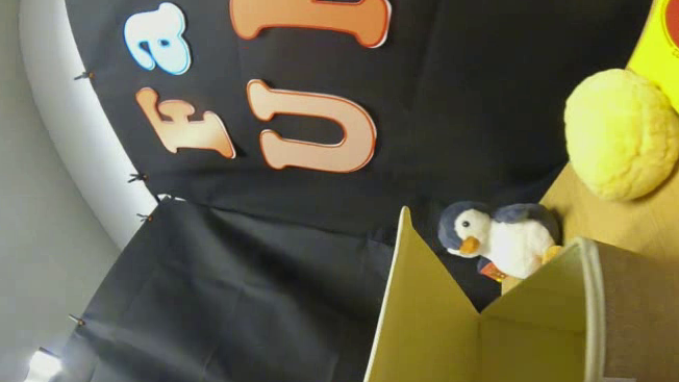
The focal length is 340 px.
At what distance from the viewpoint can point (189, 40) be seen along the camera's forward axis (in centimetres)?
65.2

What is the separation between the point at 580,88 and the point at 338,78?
0.439 m

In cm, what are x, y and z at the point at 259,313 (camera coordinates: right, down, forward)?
(-23.6, 39.8, 90.7)

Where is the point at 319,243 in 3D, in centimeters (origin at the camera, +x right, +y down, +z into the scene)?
(-6.4, 18.5, 105.7)

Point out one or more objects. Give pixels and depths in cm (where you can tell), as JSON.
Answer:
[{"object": "fuzzy yellow ball", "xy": [622, 132], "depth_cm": 24.8}, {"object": "storage box", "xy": [651, 353]}, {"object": "penguin toy", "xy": [505, 238], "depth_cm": 48.3}]

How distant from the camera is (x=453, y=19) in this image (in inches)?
18.70

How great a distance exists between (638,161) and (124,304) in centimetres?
125.3

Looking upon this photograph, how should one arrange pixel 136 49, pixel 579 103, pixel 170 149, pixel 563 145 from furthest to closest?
pixel 170 149, pixel 136 49, pixel 563 145, pixel 579 103

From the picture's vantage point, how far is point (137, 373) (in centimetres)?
70.6

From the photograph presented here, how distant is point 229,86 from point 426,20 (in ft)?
1.529

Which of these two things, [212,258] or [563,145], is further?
[212,258]

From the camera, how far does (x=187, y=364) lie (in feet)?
2.473

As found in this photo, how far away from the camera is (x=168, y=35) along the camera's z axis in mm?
651

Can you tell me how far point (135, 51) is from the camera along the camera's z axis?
2.325ft

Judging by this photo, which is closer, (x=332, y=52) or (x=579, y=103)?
(x=579, y=103)

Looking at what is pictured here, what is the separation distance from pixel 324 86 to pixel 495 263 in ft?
1.643

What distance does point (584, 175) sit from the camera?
321 millimetres

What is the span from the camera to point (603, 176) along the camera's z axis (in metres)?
0.284
